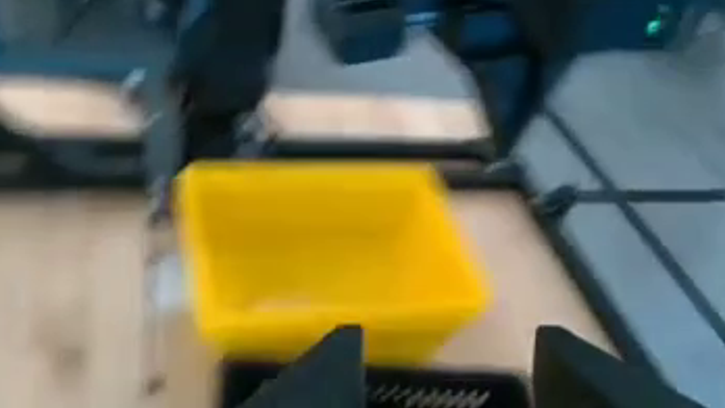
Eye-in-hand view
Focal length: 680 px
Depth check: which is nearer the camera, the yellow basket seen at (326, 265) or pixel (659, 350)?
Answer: The yellow basket seen at (326, 265)
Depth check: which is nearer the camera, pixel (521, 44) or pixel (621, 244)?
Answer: Pixel (521, 44)
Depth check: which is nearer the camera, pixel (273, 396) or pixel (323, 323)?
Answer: Pixel (273, 396)
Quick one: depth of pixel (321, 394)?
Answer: 7.9 cm
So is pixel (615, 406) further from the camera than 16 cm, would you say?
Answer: No
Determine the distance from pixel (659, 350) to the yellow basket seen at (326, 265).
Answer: 172.2 cm
